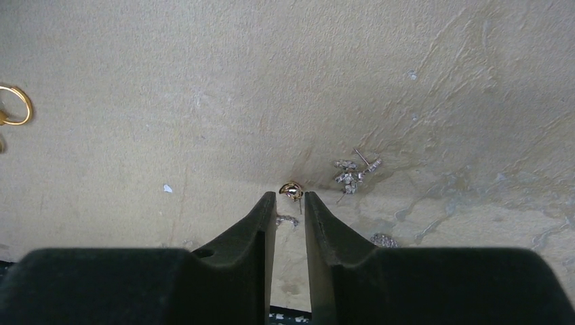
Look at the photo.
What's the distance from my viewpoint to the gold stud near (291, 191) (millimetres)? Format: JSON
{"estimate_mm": 161}
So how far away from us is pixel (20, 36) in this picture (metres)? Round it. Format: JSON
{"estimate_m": 0.14}
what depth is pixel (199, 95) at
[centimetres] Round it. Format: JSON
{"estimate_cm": 14}
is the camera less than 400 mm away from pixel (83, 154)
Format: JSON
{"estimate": true}
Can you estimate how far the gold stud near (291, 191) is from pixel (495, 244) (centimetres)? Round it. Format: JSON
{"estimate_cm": 12}
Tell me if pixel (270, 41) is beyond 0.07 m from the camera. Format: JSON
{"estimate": true}
